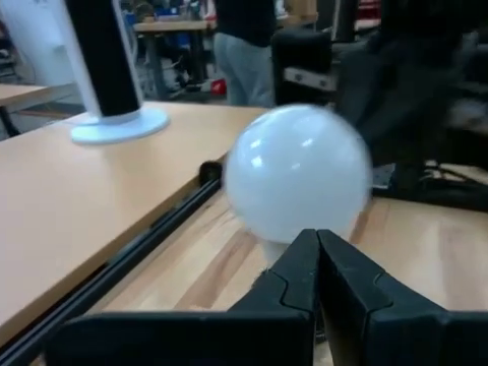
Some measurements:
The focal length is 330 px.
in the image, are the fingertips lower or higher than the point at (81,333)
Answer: higher
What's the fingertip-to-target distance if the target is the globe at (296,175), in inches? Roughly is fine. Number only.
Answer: 1
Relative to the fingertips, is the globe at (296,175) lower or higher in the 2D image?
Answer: higher
